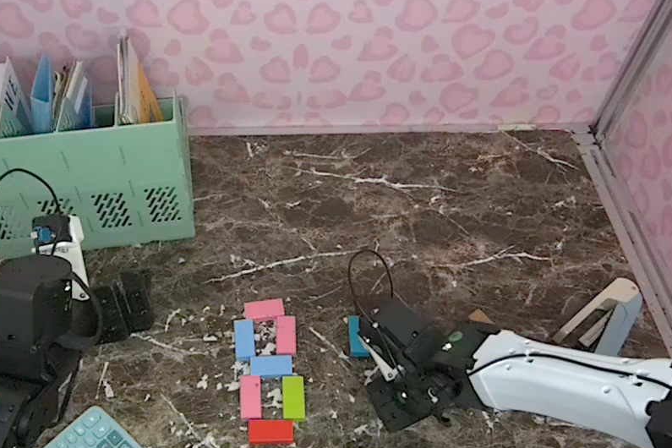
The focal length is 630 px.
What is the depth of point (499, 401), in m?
0.60
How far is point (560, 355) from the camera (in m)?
0.56
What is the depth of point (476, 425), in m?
0.88
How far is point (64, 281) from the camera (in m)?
0.55
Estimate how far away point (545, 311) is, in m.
0.98
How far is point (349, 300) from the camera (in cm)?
100.0
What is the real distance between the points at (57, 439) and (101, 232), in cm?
32.0
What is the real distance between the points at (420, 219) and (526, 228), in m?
0.18
